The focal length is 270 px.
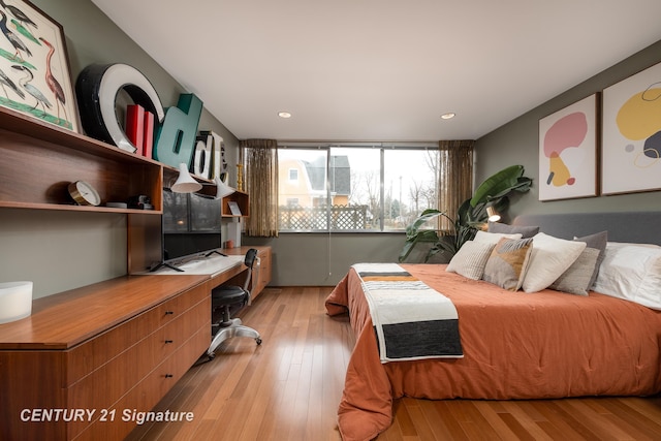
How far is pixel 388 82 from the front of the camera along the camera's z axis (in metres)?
2.53

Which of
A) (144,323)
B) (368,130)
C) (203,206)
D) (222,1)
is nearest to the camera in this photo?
(144,323)

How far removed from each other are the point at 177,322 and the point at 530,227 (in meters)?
3.16

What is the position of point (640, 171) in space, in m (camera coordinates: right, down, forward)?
(2.38, -0.37, 2.08)

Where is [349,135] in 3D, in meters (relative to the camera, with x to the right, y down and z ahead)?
(0.30, -1.31, 4.18)

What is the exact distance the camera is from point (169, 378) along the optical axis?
1.48 meters

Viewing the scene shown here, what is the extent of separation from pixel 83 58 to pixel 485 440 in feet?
10.1

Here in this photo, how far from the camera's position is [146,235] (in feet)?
6.98

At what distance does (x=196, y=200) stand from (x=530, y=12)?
296 cm

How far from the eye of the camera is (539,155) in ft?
10.1

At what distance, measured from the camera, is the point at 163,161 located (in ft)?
6.91

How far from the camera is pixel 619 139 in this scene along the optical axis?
2223mm

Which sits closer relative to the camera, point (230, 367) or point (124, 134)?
point (124, 134)

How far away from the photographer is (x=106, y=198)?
1739mm

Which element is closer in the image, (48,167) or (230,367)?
(48,167)

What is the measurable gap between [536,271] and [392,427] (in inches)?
60.4

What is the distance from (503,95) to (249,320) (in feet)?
12.0

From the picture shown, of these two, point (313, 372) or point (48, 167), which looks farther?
point (313, 372)

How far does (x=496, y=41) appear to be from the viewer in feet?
6.41

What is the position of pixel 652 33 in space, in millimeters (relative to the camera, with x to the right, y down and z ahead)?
(2236, -1299, 1882)

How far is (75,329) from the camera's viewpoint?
38.5 inches

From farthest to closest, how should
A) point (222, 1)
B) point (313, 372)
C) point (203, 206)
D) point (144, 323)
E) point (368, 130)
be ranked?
1. point (368, 130)
2. point (203, 206)
3. point (313, 372)
4. point (222, 1)
5. point (144, 323)

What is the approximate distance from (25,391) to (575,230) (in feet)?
12.2
